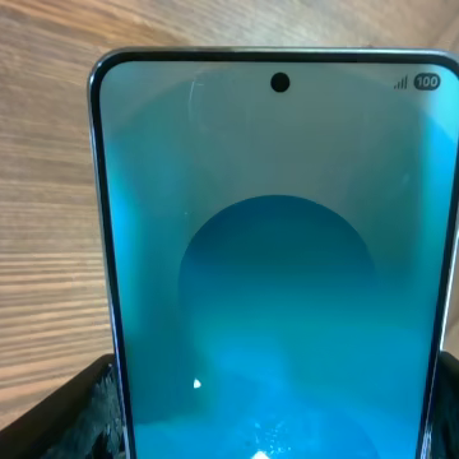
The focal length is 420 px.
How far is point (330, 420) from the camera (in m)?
0.093
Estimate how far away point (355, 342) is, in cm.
8.8
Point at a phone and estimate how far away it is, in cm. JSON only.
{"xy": [279, 153], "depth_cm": 7.6}
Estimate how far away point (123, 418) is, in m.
0.087
